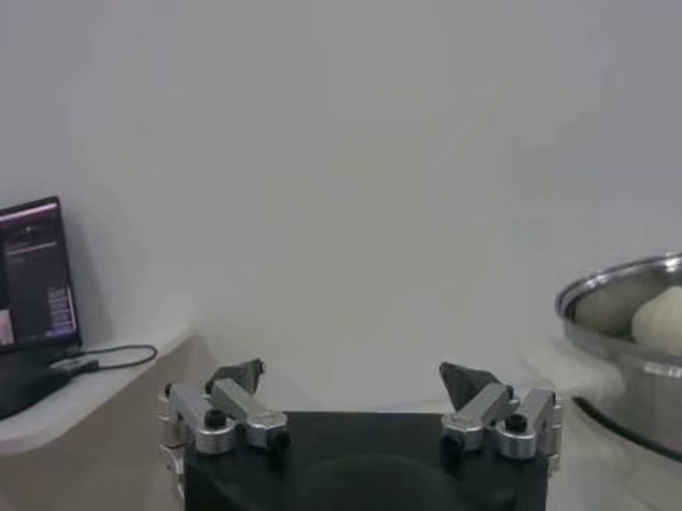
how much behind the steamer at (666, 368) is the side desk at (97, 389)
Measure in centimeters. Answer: 23.6 cm
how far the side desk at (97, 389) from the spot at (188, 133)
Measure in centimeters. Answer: 40.2 cm
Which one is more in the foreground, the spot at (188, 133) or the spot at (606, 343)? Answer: the spot at (606, 343)
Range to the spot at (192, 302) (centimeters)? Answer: 74.7 cm
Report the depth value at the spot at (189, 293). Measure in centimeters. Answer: 74.6 cm
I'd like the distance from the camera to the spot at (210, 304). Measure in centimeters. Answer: 74.4 cm
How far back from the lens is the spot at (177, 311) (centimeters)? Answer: 75.1 cm
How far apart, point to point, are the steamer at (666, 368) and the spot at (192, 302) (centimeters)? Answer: 64.4 cm
